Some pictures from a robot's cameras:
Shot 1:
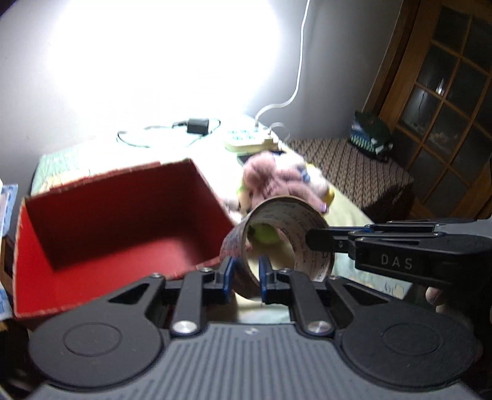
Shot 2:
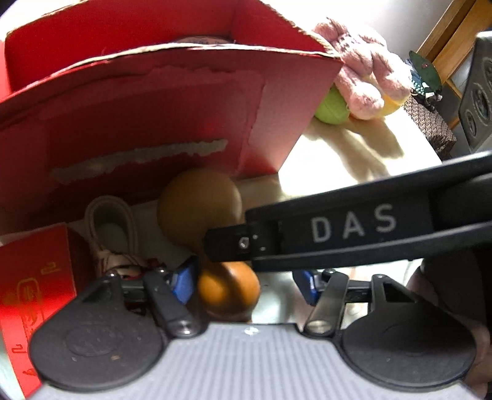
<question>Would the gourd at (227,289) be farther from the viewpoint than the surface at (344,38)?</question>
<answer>No</answer>
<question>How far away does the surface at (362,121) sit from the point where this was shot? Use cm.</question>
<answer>32.2 cm</answer>
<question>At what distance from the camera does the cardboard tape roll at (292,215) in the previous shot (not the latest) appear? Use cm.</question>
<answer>19.6 cm</answer>
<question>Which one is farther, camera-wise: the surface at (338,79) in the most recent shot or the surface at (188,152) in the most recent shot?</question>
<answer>The surface at (338,79) in the most recent shot</answer>
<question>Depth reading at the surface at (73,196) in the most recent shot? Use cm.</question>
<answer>12.2 cm</answer>
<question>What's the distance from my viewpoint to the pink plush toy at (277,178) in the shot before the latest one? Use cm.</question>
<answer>37.9 cm</answer>
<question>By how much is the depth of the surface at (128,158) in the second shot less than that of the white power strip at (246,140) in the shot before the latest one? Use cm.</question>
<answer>52.3 cm</answer>
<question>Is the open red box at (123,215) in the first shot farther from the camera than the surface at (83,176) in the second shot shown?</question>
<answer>Yes</answer>
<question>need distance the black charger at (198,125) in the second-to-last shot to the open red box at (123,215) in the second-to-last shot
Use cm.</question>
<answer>40.8 cm</answer>
